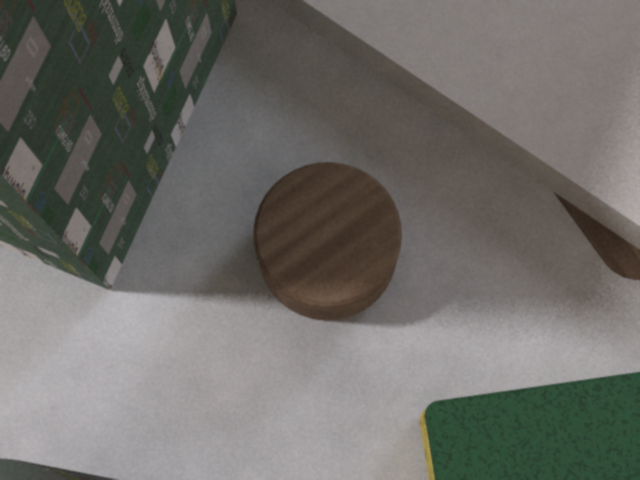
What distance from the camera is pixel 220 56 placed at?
0.354 m

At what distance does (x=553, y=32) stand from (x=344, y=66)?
0.063m

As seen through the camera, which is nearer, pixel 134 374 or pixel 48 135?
pixel 48 135

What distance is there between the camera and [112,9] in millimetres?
248

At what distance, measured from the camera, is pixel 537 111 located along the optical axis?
331mm

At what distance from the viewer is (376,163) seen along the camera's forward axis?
0.345 metres

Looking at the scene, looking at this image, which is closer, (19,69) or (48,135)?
(19,69)

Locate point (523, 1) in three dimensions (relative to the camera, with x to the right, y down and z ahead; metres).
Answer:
(0.059, -0.069, 0.339)

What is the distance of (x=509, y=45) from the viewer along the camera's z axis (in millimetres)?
336

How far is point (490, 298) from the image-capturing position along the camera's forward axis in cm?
33.6

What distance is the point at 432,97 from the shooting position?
1.115ft

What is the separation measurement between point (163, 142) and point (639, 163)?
134mm

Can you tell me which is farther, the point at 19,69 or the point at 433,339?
the point at 433,339

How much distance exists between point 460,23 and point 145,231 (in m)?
0.110

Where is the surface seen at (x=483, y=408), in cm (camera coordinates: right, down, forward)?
(4.3, 4.4, 30.4)

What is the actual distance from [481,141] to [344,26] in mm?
53

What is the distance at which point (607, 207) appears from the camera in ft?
1.071
